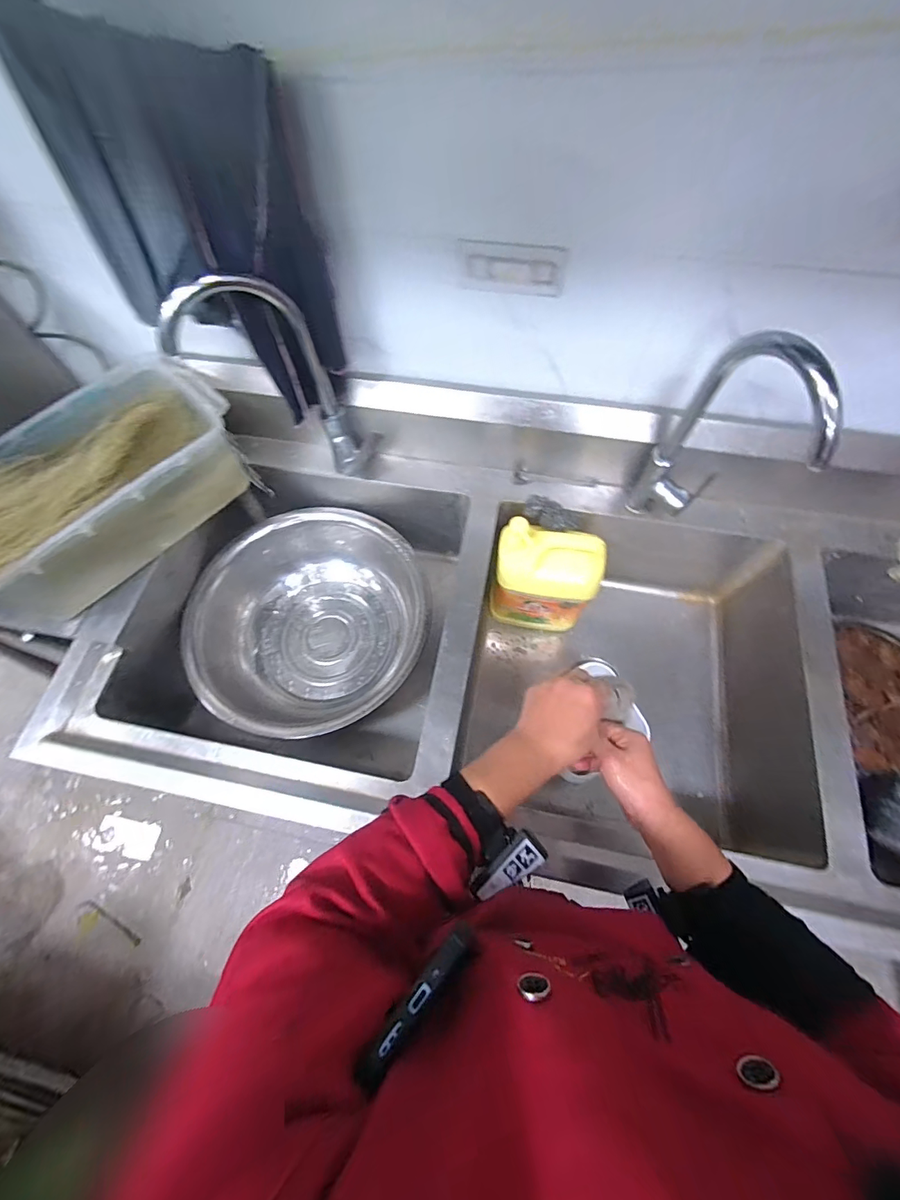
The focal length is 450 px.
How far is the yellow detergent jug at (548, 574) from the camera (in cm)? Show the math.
Opposite edges: (495, 555), (604, 578)
Physical span ≈ 21.5 cm
Span in pixels = √((604 − 495)² + (578 − 555)²) = 111 px
Depth = focal length × physical span ÷ span in pixels = 450 × 21.5 ÷ 111 = 87.2 cm
